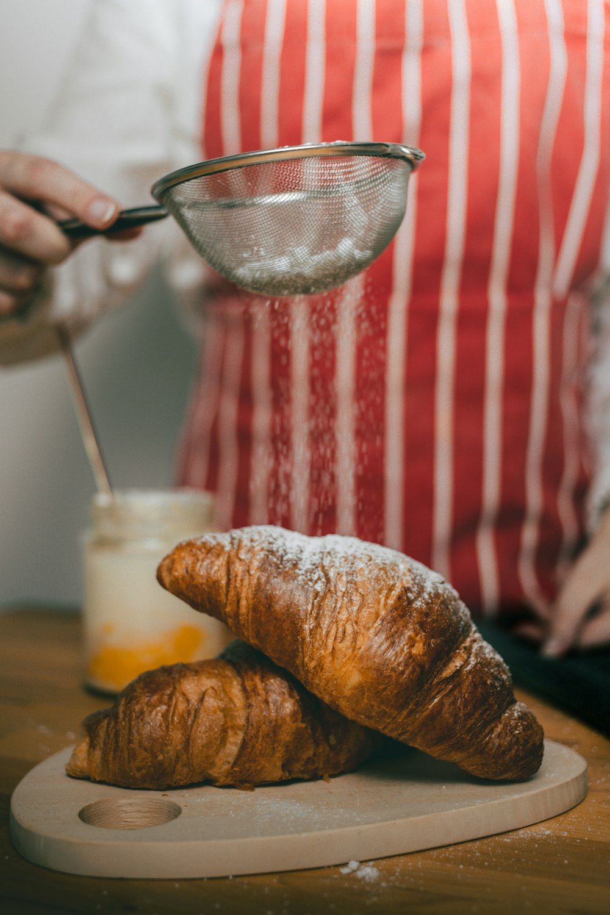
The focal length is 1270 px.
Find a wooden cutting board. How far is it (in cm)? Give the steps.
Location: (276, 818)
Opposite edges: (11, 832), (582, 795)
Span in pixels = √((582 - 11)² + (832 - 795)²) = 572 px
Real span ≈ 22.0 cm
Depth = focal length × real span / span in pixels = 1270 × 22.0 / 572 = 48.8 cm
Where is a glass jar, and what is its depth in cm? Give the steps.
Location: (136, 590)
Opposite edges: (118, 691), (151, 490)
Span in pixels = √((151 - 118)² + (691 - 490)²) = 204 px
Real span ≈ 10.5 cm
Depth = focal length × real span / span in pixels = 1270 × 10.5 / 204 = 65.4 cm
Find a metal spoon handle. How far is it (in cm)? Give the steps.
Location: (83, 413)
Opposite edges: (60, 324), (107, 494)
Span in pixels = √((107 - 60)² + (494 - 324)²) = 176 px
Real span ≈ 9.2 cm
Depth = focal length × real span / span in pixels = 1270 × 9.2 / 176 = 66.4 cm
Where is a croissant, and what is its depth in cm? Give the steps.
Location: (366, 638)
Opposite edges: (188, 540), (541, 746)
Span in pixels = √((541 - 188)² + (746 - 540)²) = 409 px
Real span ≈ 16.3 cm
Depth = focal length × real span / span in pixels = 1270 × 16.3 / 409 = 50.6 cm
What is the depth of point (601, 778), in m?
0.55
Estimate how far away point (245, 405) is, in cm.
85.5
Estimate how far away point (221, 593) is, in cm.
51.5
